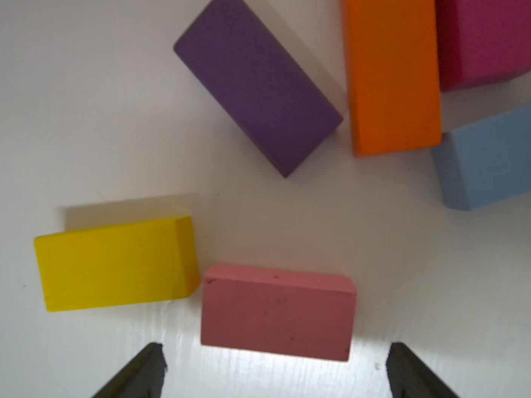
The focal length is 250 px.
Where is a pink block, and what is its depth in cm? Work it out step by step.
Pixel: (277, 312)
Edges: (202, 303), (354, 319)
Apparent size = sqrt((354 - 202)^2 + (319 - 303)^2) = 153 px
Real size ≈ 6.0 cm
Depth = focal length * real size / apparent size = 250 * 6.0 / 153 = 9.8 cm
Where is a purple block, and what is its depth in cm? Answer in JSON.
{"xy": [257, 81], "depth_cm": 9.1}
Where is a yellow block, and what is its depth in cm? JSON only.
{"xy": [114, 264], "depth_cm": 10.0}
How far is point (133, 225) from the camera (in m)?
0.098
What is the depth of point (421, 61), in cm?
8.8
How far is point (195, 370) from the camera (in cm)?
12.1
